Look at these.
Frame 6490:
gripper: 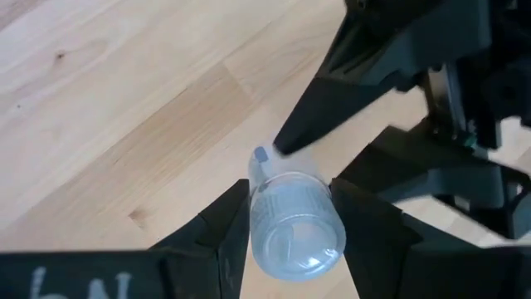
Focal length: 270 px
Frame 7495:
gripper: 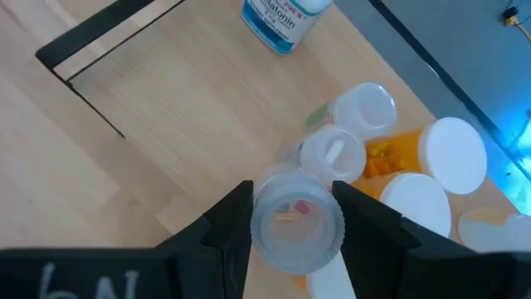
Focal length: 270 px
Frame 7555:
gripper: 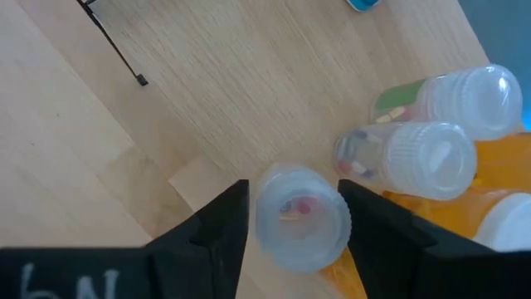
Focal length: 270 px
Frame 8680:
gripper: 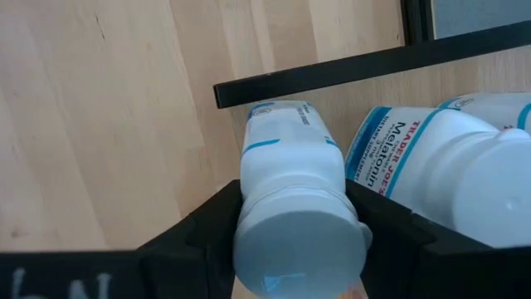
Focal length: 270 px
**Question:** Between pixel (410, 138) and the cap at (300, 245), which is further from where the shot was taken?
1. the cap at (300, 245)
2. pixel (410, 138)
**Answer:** 2. pixel (410, 138)

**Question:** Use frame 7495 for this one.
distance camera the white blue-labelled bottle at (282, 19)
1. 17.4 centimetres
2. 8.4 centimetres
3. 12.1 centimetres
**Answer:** 1. 17.4 centimetres

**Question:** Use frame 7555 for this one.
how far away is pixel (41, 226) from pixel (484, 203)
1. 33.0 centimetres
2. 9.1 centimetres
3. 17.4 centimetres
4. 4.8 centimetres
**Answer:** 1. 33.0 centimetres

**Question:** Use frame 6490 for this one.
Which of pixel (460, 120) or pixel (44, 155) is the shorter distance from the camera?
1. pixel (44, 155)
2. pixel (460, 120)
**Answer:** 2. pixel (460, 120)

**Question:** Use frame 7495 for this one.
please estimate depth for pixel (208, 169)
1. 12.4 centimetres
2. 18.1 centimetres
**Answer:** 2. 18.1 centimetres

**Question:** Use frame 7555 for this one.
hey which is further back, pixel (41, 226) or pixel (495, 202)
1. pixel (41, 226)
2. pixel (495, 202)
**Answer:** 1. pixel (41, 226)

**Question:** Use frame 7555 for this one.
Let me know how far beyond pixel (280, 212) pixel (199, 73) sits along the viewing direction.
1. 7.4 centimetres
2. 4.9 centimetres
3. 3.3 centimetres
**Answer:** 2. 4.9 centimetres

